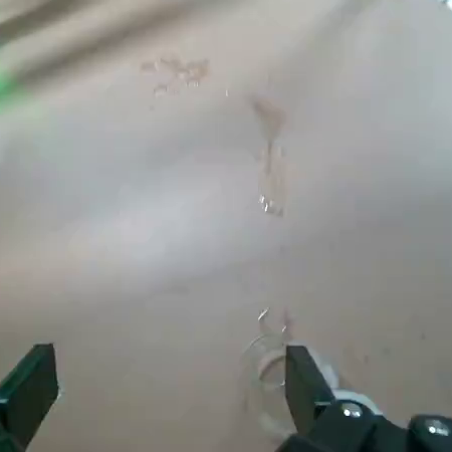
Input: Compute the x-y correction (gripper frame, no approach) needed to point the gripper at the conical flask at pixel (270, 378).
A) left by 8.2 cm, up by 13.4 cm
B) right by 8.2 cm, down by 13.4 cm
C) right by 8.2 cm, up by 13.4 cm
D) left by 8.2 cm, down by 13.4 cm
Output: B)
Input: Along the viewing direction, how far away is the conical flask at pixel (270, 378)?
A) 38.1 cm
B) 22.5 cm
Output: A)
